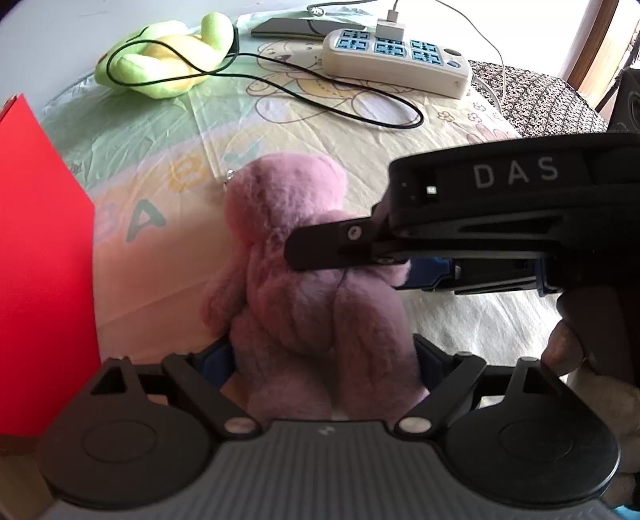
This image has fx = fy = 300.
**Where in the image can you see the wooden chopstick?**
I can't see the wooden chopstick here.

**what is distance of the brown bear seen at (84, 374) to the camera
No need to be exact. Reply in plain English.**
I'd need a view that shows the brown bear, and this one doesn't.

**What distance is the pink plush bear seen at (304, 280) from the camera at? No need to be exact. Reply in plain English.**
Around 12 centimetres.

**Which one is less deep in the scene, point (190, 400) or point (235, 97)? Reply in plain English.**
point (190, 400)

